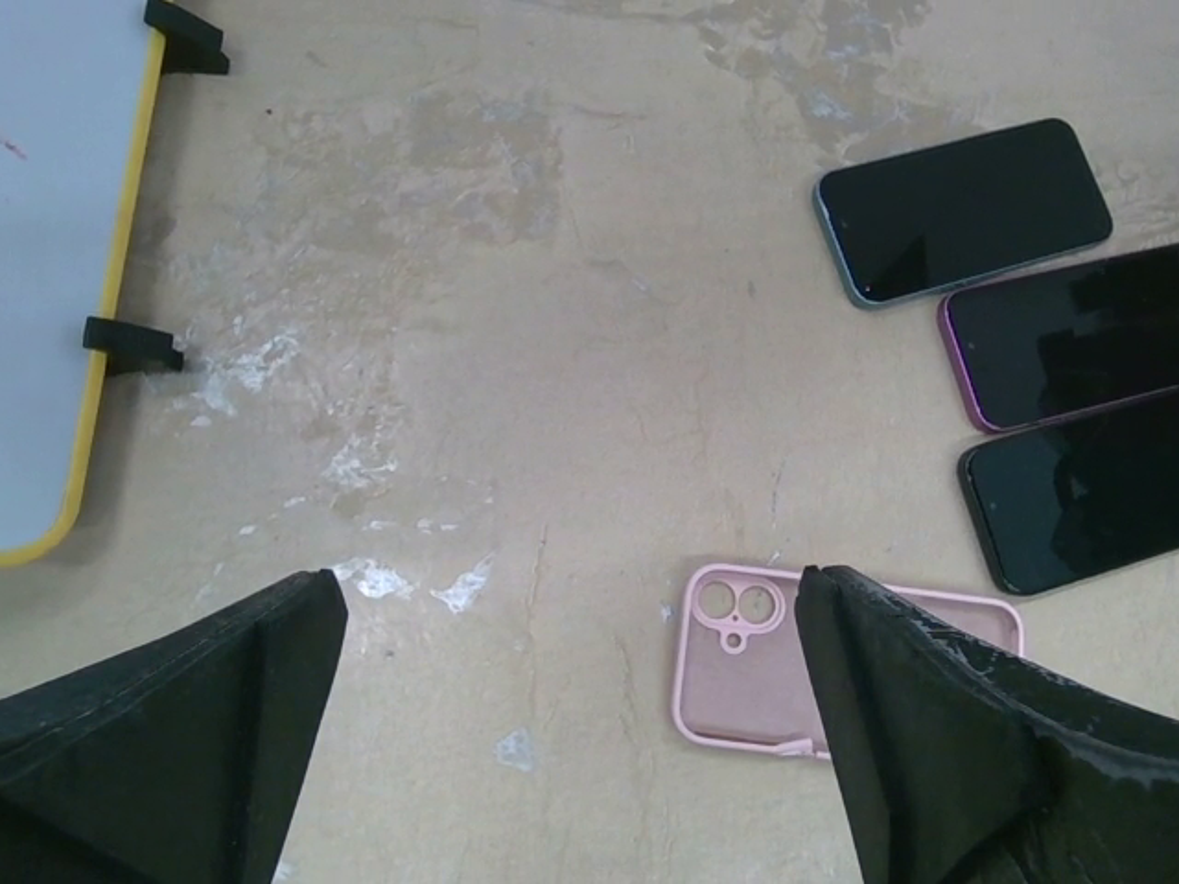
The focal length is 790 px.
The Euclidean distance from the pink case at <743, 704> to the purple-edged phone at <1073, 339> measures 23.3 centimetres.
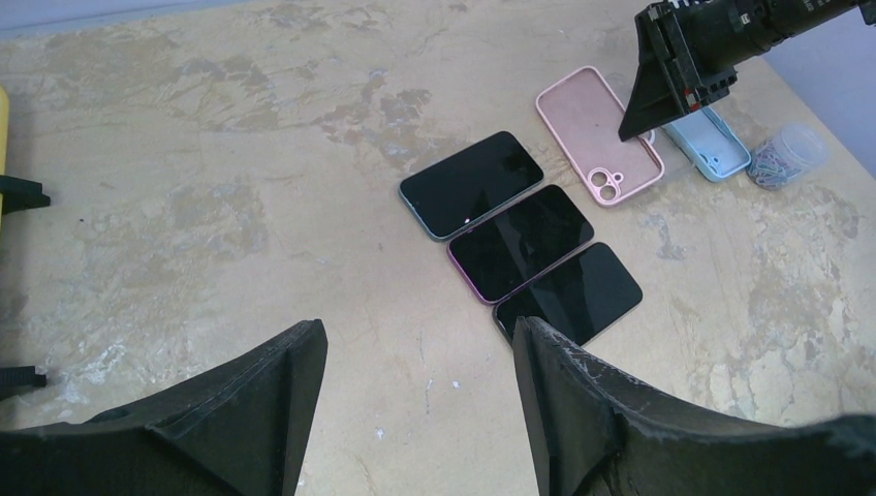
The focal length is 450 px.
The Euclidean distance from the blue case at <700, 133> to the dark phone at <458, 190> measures 32.7 centimetres.
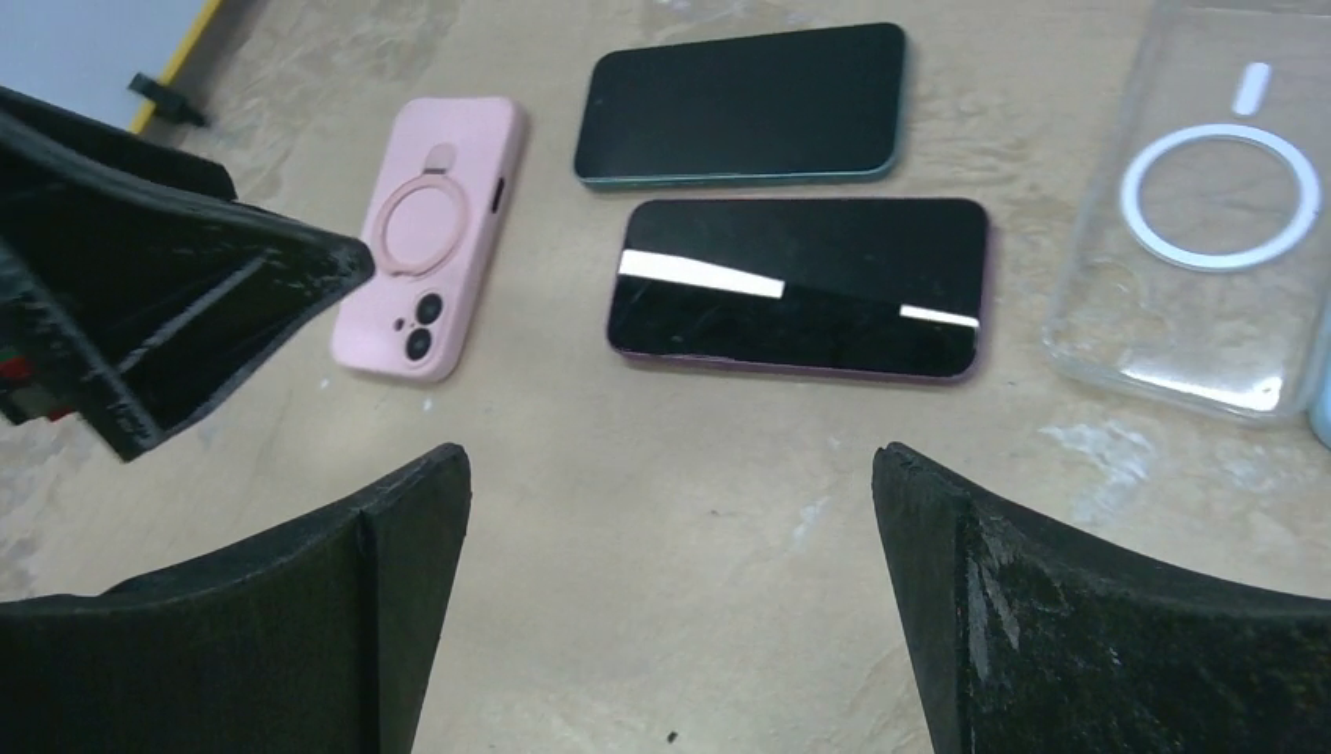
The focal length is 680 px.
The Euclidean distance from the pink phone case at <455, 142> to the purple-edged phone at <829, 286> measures 21.2 centimetres.
